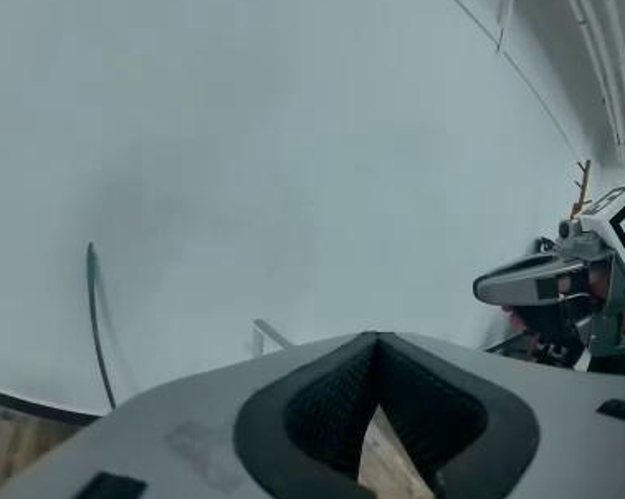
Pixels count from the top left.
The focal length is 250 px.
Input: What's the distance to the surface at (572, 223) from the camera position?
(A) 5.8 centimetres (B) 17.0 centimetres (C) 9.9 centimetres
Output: B
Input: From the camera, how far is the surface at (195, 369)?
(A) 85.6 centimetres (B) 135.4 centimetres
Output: A
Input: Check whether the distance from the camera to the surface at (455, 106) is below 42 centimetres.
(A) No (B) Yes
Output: A
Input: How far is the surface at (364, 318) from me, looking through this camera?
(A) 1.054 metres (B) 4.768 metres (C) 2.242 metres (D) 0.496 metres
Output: A
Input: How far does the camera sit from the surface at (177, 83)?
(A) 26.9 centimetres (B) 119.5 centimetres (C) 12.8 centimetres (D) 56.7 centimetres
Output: D
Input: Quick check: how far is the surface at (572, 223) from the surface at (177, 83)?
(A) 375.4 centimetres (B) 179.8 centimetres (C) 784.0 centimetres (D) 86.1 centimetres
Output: D
